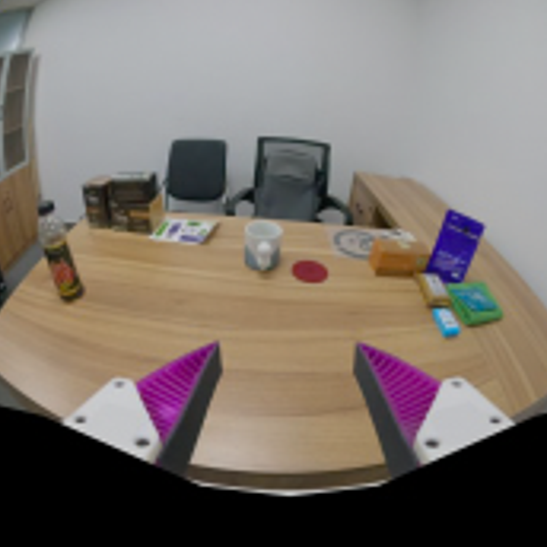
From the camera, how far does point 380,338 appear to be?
1.696 feet

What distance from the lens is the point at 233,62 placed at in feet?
4.643

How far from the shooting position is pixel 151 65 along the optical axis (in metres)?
1.379

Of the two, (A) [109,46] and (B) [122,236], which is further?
(A) [109,46]

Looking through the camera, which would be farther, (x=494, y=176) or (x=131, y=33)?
(x=131, y=33)

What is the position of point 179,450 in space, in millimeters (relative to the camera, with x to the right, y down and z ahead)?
(-33, 62, 78)

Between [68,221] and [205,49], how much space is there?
1.945 meters

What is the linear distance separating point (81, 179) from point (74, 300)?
6.557 feet

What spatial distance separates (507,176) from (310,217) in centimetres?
102.3

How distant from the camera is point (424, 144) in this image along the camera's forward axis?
1454 mm

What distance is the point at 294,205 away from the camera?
1414 millimetres

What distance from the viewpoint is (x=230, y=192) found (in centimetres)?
197.2

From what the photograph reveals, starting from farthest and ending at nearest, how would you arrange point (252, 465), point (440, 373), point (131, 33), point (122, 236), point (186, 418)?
1. point (131, 33)
2. point (122, 236)
3. point (440, 373)
4. point (252, 465)
5. point (186, 418)

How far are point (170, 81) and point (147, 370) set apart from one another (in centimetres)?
187.4

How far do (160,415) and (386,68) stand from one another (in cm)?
211.1

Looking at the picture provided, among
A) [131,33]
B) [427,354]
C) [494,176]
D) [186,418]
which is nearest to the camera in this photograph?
[186,418]

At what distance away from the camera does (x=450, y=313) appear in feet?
1.811

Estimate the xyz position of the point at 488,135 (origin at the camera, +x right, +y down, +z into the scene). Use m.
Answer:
(0.990, -0.611, 0.865)

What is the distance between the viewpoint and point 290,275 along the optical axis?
0.670m

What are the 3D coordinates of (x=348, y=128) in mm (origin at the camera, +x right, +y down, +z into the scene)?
(511, -992, 1684)

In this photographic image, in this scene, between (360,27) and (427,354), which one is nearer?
(427,354)

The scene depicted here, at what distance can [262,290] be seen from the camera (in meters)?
0.615

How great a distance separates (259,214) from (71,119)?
6.126 ft
